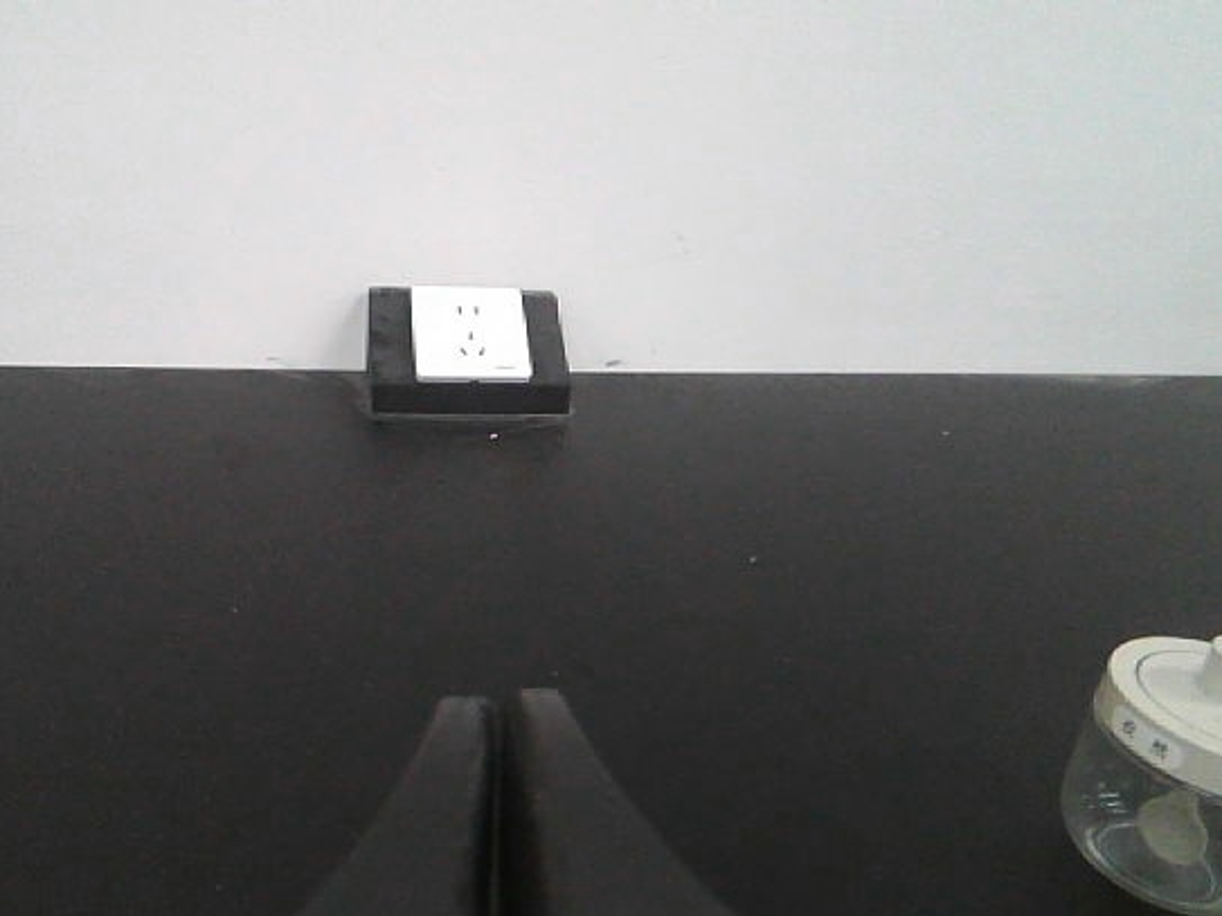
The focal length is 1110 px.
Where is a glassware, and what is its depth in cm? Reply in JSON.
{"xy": [1164, 773], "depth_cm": 39.4}
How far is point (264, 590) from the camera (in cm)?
58.4
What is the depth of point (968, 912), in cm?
42.1
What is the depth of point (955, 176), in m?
0.888
